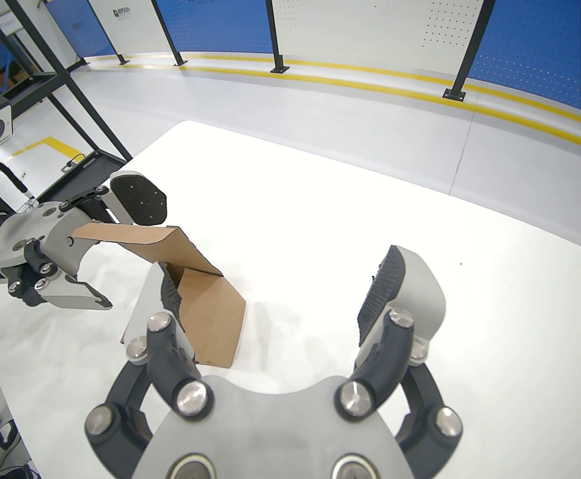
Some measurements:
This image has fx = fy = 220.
> Which is the closer of the two, the point at (396,100) or the carton at (212,307)?
the carton at (212,307)
> Estimate depth: the point at (155,274). Report lengths in cm. Round it.
11 cm
> Find how much deeper the point at (213,164) is than the point at (179,345) in this image. Report lengths in cm. Round it.
36 cm
> The carton at (212,307) from the point at (92,202), distance in cm? Round it.
15 cm
> The point at (324,268) and the point at (179,345): distance in cm? Round it.
23 cm
> Say the depth of the point at (92,202). Report lengths in cm. Round it.
20 cm
> Camera-wise, the point at (470,120) or the point at (324,268), which is closer?
the point at (324,268)
